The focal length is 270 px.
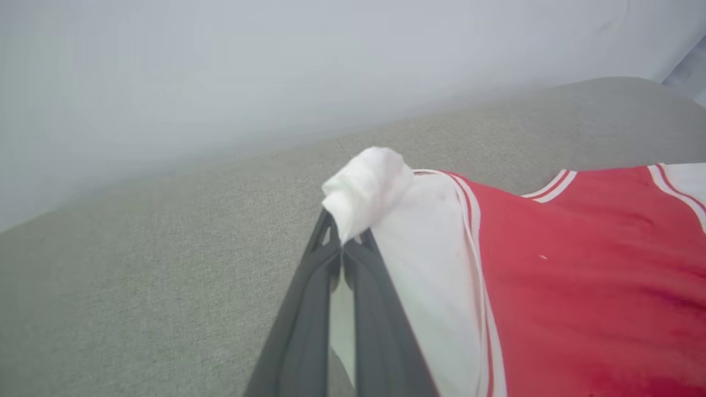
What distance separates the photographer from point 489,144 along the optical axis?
34.2 centimetres

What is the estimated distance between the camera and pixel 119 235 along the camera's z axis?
0.896 feet

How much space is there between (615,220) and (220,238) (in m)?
0.392

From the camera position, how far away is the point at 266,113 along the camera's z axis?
0.451 metres

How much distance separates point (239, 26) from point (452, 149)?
319 millimetres

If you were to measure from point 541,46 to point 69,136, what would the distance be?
84.5 centimetres

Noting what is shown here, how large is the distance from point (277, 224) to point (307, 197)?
0.146 feet

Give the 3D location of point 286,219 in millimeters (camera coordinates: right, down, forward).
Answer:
(-66, 29, 276)

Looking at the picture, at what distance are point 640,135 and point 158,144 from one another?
72.6 cm

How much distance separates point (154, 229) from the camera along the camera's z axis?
27.6 centimetres

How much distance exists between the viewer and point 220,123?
437mm

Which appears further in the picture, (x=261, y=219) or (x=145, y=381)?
(x=261, y=219)

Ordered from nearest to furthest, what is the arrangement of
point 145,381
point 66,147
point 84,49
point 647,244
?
point 145,381 < point 647,244 < point 84,49 < point 66,147

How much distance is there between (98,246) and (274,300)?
0.203m

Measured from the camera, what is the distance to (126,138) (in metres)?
0.405

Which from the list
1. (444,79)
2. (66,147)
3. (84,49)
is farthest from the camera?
(444,79)

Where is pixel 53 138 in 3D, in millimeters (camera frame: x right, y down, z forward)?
(-436, -76, 370)

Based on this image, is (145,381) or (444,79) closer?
(145,381)

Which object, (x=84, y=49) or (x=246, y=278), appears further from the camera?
(x=84, y=49)

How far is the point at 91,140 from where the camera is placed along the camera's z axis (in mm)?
391

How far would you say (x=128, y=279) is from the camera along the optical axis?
0.784ft

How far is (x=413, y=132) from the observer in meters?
0.369

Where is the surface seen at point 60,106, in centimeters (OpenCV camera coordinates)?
(-39.6, -11.5, 34.3)
